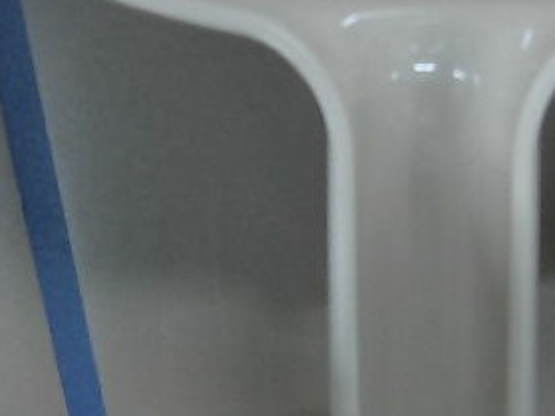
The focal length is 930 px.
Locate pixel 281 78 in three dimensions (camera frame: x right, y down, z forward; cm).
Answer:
(0.1, -2.8, 20.4)

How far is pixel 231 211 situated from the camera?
0.702ft

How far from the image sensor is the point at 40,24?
208 mm

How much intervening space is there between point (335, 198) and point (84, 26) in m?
0.09

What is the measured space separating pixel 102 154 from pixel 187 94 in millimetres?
24

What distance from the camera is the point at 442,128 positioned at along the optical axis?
15.0 cm

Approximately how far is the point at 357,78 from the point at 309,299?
0.263 ft

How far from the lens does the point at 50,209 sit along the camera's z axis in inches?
8.65

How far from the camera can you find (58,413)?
9.21 inches

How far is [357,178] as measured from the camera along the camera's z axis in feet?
0.48

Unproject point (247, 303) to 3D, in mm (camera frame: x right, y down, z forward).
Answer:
(-7, 22, 219)

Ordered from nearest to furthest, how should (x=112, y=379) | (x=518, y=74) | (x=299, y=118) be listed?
(x=518, y=74)
(x=299, y=118)
(x=112, y=379)

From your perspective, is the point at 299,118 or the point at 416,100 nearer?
the point at 416,100

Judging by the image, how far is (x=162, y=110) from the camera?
0.688ft

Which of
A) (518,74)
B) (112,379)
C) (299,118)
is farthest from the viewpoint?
(112,379)

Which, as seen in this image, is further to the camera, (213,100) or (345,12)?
(213,100)

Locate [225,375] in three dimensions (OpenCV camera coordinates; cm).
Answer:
(-1.2, 4.0, 22.5)

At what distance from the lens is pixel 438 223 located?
0.494ft

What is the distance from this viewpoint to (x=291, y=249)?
8.43 inches

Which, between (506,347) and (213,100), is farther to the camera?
(213,100)

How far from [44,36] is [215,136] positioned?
42mm

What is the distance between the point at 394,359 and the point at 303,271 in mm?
66
